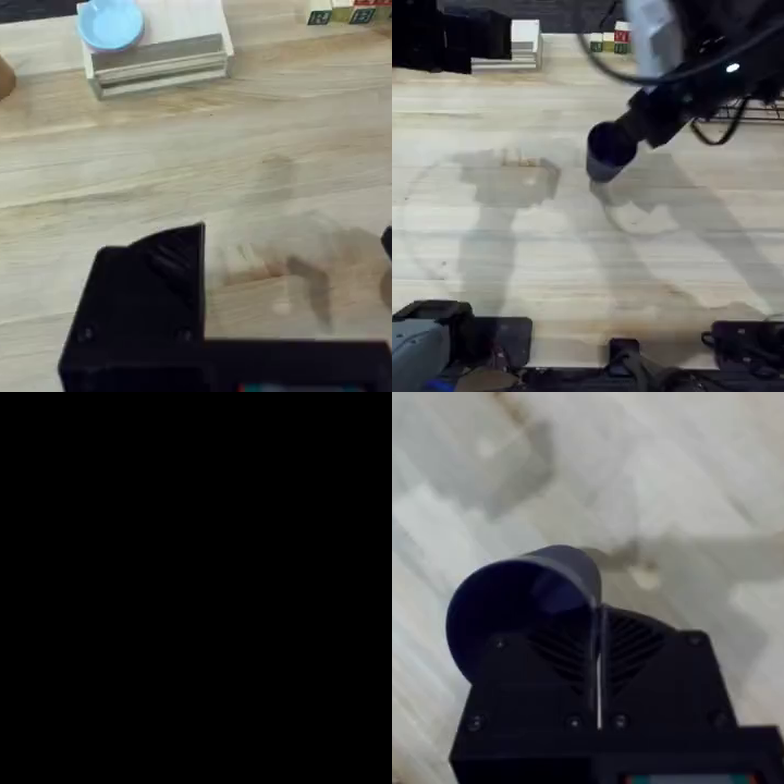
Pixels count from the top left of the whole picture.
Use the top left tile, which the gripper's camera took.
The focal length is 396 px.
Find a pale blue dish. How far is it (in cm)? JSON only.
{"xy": [111, 25], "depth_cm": 48.7}
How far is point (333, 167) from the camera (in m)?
0.51
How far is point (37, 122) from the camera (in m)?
0.52
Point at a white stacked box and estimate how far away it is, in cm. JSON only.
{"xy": [158, 53], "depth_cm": 50.6}
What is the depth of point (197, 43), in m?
0.51
